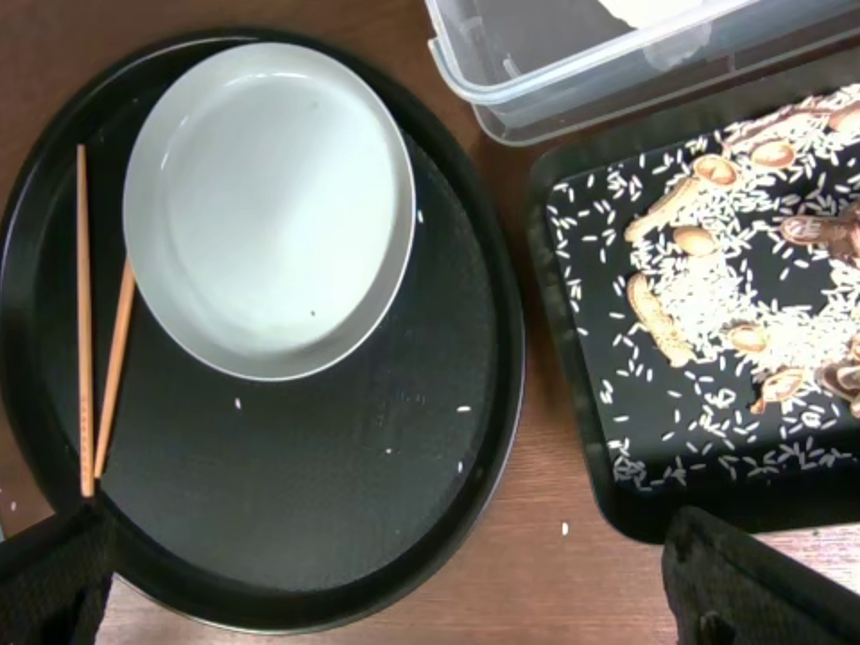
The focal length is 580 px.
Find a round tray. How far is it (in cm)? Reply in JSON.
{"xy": [296, 491], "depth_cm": 36.0}
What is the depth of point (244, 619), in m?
0.37
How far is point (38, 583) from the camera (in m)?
0.08
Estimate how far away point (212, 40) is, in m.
0.33
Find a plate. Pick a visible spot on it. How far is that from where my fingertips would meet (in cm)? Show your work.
Where the fingertips would meet: at (384, 535), depth: about 9.5 cm
Plate: at (269, 187), depth: about 34.4 cm
Ahead = object depth - fingertip depth = 34.4 - 9.5 = 24.9 cm
Right of the fingertips: about -6.8 cm
Down from the fingertips: about -11.5 cm
Distance = sqrt(ahead^2 + right^2 + down^2) = sqrt(24.9^2 + (-6.8)^2 + (-11.5)^2) = 28.3 cm
